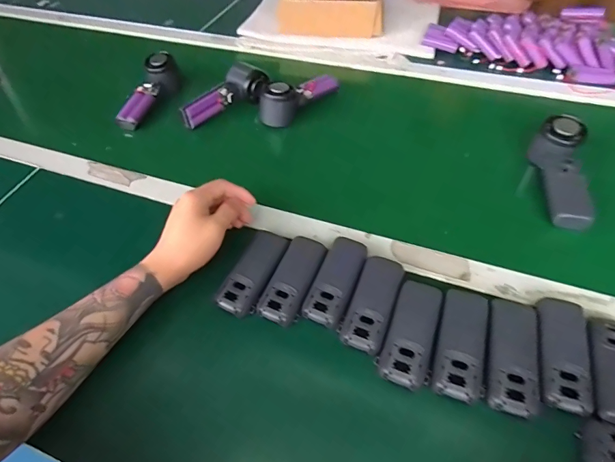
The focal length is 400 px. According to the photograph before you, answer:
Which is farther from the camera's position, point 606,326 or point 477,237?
point 477,237

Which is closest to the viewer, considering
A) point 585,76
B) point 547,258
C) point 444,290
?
point 444,290

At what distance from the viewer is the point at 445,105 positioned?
3.055 feet

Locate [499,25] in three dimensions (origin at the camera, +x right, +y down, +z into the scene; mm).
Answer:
(345, -374, 764)

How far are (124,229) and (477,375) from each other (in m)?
0.946

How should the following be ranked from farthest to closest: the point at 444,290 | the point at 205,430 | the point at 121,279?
the point at 205,430 > the point at 444,290 > the point at 121,279

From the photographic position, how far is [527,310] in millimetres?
415

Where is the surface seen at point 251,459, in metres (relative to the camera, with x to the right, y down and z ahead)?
(-0.124, 0.497, 0.858)

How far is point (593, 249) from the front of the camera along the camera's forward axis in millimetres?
597

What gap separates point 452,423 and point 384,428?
139 mm

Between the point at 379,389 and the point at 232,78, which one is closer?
the point at 232,78

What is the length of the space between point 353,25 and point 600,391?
72.2 centimetres

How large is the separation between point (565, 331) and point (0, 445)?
501 mm

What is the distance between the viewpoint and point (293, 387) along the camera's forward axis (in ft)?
2.976

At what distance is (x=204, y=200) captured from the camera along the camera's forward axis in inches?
17.03

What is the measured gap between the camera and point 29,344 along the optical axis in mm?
318

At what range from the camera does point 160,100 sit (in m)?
0.660

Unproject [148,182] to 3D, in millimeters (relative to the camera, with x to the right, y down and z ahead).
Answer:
(-232, -71, 558)

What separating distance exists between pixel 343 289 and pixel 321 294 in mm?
24

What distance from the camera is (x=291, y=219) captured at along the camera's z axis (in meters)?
0.496

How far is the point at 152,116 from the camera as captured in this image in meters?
0.657

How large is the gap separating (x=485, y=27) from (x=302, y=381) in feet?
2.639

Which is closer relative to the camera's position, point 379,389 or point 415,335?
point 415,335
